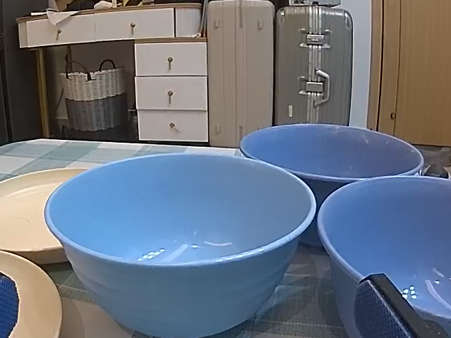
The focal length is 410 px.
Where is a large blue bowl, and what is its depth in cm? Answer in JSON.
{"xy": [179, 245], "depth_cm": 31.1}
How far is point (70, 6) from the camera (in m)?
1.88
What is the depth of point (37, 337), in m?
0.23
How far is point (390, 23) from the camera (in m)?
1.97
